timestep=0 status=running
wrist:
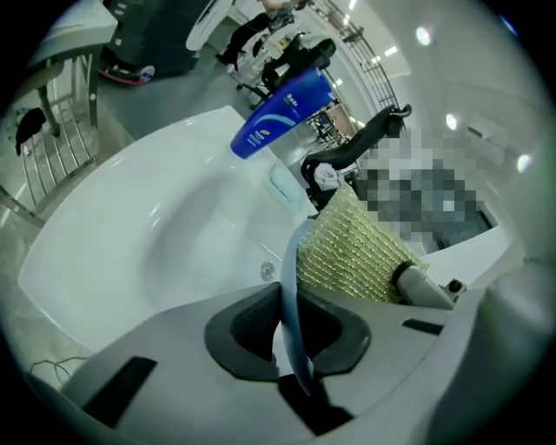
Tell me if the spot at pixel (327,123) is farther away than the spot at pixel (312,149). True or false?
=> true
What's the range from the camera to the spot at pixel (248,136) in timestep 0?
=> 188 millimeters
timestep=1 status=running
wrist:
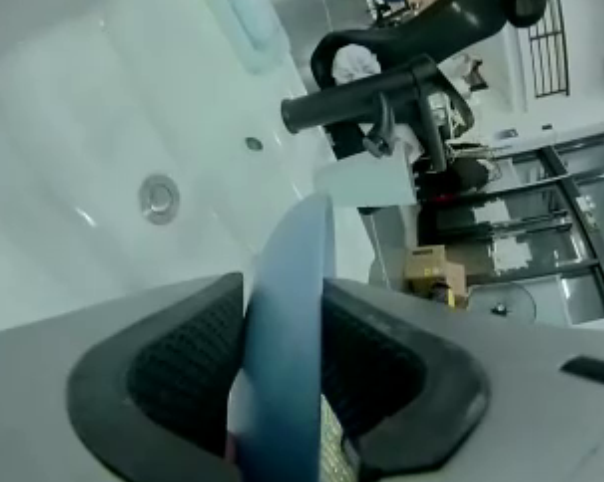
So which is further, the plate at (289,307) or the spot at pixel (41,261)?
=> the spot at pixel (41,261)
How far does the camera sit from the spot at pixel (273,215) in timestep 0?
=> 288 millimeters
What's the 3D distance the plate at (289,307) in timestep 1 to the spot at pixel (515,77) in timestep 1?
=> 6083 millimeters
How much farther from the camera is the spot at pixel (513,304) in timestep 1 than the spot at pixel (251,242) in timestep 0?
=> 2977 millimeters
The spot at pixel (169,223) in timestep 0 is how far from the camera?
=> 131 millimeters
